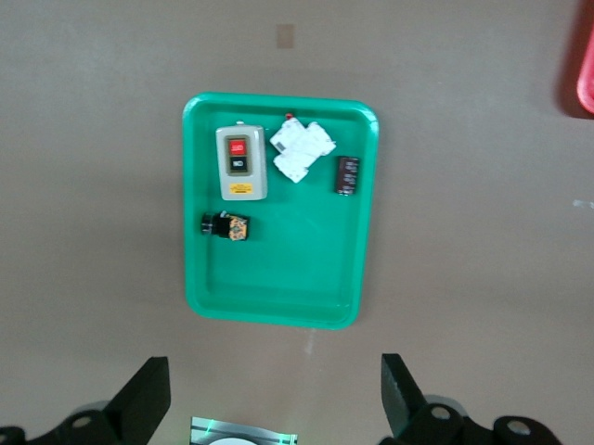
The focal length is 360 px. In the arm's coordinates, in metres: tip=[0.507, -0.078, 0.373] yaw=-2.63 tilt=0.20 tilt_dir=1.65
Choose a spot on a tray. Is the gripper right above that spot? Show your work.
Tray: pixel (295, 275)
Where the gripper would land: (313, 200)
Error right in the image ≈ -0.029 m
Error up in the image ≈ -0.118 m
Image right, in the arm's axes = (cos(yaw), sin(yaw)) = (cos(-2.63), sin(-2.63)) = (-0.872, -0.490)
Image up, in the arm's axes = (-sin(yaw), cos(yaw)) = (0.490, -0.872)
Move = error right × image right + error up × image up = -0.029 × (-0.872, -0.490) + (-0.118) × (0.490, -0.872) = (-0.033, 0.117) m
Target = tip + move = (0.507, -0.078) + (-0.033, 0.117) = (0.474, 0.039) m
Length of the move = √((-0.033)² + 0.117²) = 0.122 m
Lined up (within 0.02 m)? 0.122 ≥ 0.02, so no
